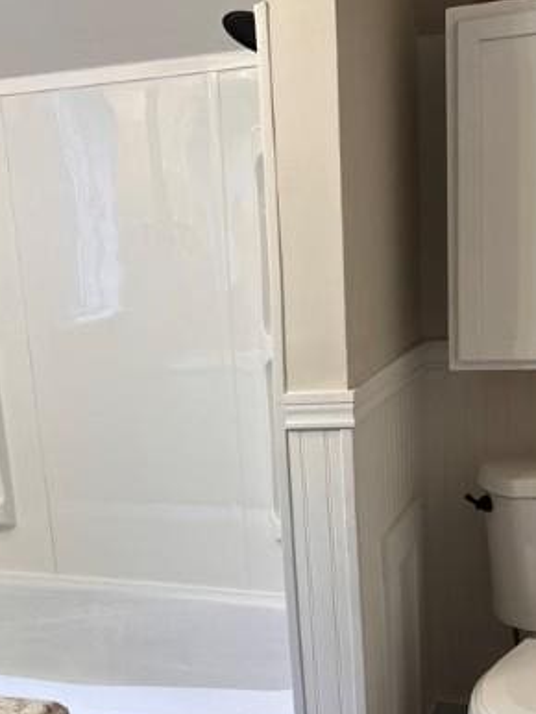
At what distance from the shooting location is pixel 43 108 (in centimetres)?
286

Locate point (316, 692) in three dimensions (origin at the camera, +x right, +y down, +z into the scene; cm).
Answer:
(10, 70, 203)

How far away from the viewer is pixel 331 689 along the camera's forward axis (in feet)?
6.62

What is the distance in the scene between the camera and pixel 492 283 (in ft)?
7.62

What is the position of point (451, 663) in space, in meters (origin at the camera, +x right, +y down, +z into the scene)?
(0.52, 0.87, 2.81)

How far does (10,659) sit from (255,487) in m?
0.96

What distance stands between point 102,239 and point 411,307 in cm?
90

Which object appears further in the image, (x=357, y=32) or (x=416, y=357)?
(x=416, y=357)

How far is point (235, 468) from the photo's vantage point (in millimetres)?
2845

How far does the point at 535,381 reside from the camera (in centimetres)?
263

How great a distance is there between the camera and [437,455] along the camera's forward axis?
2731 millimetres

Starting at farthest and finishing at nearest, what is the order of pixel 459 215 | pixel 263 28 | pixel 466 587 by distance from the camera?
pixel 466 587
pixel 459 215
pixel 263 28

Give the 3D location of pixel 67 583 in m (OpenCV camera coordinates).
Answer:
(-0.63, 0.71, 3.06)

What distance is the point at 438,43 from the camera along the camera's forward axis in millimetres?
2623

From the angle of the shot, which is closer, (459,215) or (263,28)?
(263,28)

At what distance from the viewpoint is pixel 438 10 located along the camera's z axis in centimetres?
256

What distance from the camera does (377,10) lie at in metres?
2.19

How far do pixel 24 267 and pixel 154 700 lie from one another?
135 cm

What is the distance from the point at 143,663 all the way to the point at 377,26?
6.00 feet

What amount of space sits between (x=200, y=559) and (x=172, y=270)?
2.79ft

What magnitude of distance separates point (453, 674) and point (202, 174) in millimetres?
1560

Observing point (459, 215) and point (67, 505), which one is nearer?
point (459, 215)

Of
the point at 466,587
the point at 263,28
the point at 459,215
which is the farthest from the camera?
the point at 466,587
